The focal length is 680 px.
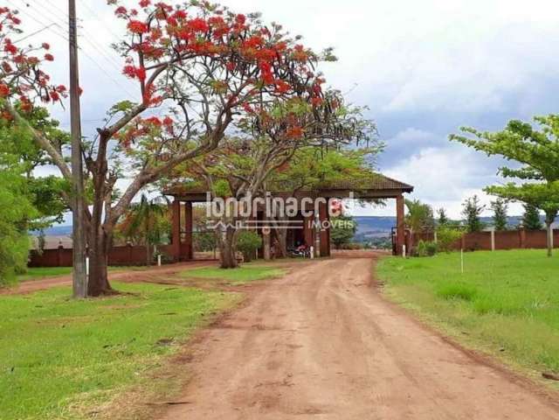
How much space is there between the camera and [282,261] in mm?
40438

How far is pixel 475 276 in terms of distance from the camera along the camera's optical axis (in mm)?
22672

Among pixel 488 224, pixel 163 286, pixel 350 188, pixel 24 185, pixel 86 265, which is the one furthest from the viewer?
pixel 488 224

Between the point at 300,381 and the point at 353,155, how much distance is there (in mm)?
33755

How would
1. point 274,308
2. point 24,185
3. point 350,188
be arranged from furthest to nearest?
point 350,188 → point 274,308 → point 24,185

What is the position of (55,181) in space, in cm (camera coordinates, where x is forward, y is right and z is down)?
(1711, -561, -71)

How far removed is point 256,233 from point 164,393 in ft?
119

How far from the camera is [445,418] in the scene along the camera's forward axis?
19.5 feet

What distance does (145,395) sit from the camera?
7066 millimetres

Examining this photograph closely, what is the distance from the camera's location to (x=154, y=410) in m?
6.45

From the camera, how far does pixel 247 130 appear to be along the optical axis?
28.8 m

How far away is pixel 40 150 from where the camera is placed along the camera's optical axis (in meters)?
27.2

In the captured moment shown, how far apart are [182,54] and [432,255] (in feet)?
86.9

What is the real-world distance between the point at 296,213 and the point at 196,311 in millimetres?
31076

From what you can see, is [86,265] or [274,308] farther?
[86,265]

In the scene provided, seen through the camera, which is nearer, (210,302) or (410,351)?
(410,351)

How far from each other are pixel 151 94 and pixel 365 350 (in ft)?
38.6

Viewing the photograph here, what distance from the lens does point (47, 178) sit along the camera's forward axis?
17.2 meters

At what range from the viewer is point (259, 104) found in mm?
20969

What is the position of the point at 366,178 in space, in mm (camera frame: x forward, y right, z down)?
(42188, 5370, -1970)

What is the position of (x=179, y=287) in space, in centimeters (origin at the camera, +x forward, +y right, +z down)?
(2323, -340, 263)

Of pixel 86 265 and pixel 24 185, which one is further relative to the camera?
pixel 86 265

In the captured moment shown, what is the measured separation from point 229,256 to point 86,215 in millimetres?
13749
